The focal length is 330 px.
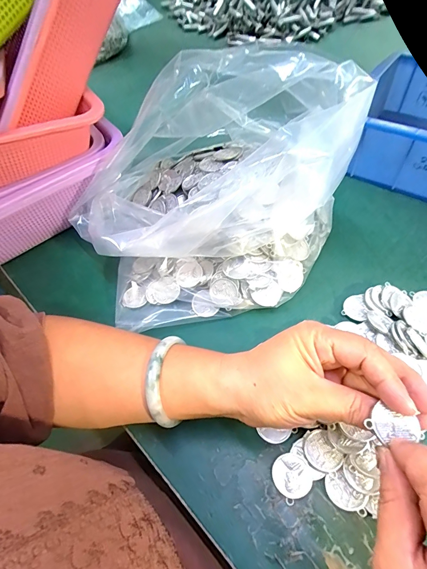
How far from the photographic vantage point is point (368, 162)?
1.377 feet

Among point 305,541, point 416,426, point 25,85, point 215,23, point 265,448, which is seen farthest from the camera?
point 215,23

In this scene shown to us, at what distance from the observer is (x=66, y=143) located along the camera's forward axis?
35.1cm

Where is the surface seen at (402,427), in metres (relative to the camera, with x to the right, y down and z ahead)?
(0.109, 0.083, 0.189)

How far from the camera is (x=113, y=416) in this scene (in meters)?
0.254

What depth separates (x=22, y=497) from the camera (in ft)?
0.532

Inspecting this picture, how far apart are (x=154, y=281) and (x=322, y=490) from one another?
0.242 m

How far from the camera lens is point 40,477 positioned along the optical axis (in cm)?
17.5

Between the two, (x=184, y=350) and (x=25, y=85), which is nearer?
(x=184, y=350)

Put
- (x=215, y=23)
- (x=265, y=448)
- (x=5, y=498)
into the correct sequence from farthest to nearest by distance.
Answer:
(x=215, y=23) > (x=265, y=448) > (x=5, y=498)

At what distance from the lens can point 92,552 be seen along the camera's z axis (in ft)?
0.538

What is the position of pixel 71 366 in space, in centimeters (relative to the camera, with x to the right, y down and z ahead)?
(-10.6, 6.2, 24.5)

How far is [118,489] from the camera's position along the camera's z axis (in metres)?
0.203

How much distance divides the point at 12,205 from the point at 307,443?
1.156 feet

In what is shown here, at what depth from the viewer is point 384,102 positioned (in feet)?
1.712

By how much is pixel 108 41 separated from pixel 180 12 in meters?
0.284

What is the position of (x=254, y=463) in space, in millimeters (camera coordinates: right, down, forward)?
(32, 142, 260)

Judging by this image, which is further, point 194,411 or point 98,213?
point 98,213

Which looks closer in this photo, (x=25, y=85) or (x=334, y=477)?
(x=334, y=477)

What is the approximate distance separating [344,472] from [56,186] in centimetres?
37.4

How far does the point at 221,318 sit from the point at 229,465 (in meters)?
0.133

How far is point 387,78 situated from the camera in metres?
0.498

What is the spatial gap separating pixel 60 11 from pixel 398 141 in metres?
0.376
